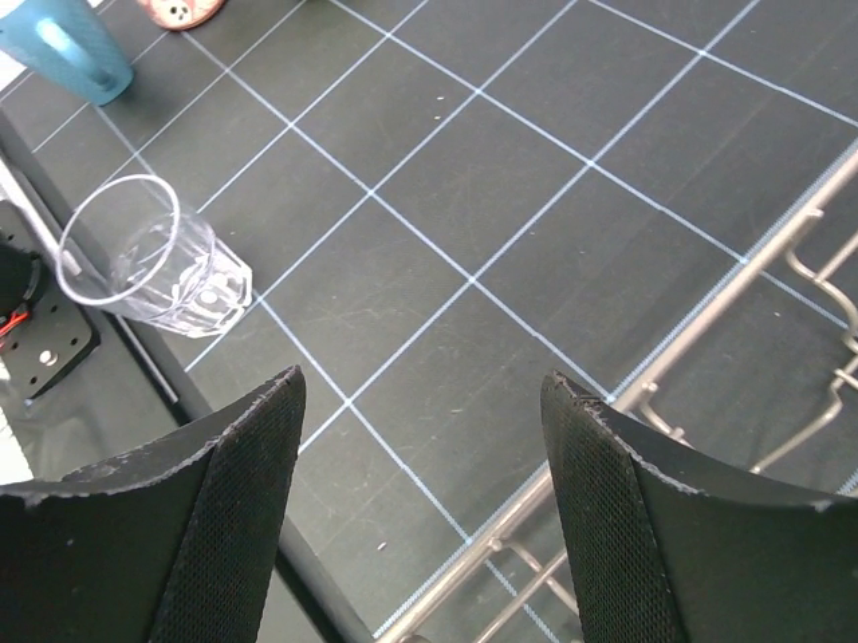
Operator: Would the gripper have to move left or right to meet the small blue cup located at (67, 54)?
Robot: Left.
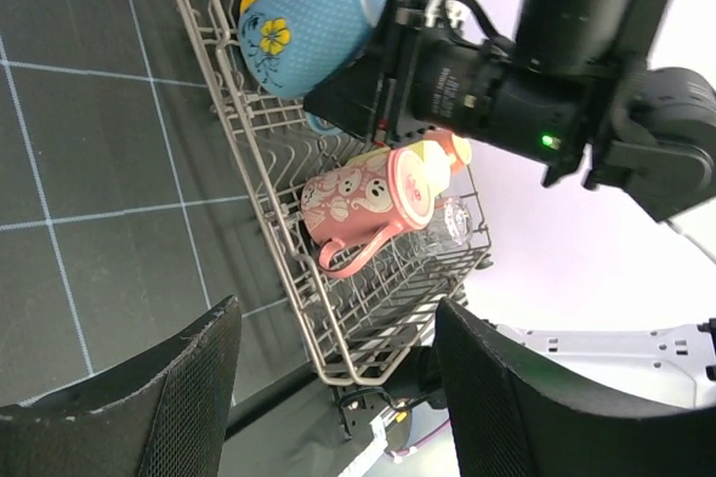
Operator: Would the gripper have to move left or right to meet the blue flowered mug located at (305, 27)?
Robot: Left.
